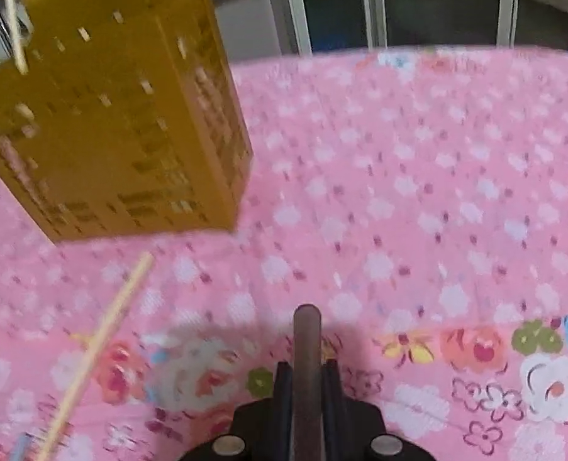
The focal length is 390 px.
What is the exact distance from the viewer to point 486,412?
0.432 ft

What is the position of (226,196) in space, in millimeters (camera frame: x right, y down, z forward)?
(-32, -19, 216)

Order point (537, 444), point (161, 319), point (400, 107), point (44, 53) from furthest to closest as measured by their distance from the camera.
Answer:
point (400, 107) → point (44, 53) → point (161, 319) → point (537, 444)

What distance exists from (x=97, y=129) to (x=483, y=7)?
3.415 feet

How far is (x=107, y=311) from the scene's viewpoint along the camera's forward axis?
0.668ft

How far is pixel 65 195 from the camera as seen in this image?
216mm

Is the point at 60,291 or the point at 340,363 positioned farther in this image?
the point at 60,291

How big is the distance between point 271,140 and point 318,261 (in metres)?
0.116

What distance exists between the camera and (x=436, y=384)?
5.72 inches

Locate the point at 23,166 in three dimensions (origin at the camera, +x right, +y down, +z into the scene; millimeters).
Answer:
(-161, -44, 198)

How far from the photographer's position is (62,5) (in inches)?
7.46

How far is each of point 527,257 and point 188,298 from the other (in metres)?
0.182

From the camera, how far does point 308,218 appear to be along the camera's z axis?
21.9 cm

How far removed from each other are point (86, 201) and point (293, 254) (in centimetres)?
13.2

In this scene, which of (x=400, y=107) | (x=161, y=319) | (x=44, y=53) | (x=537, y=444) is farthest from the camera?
(x=400, y=107)

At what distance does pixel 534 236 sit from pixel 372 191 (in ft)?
0.325

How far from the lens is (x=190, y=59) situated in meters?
0.169

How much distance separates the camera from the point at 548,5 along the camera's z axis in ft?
2.103

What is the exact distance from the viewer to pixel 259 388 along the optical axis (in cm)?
16.0

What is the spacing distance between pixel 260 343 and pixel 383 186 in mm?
118

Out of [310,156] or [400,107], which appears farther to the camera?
[400,107]

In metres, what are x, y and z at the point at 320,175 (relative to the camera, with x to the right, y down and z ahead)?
(0.023, -0.035, 0.241)
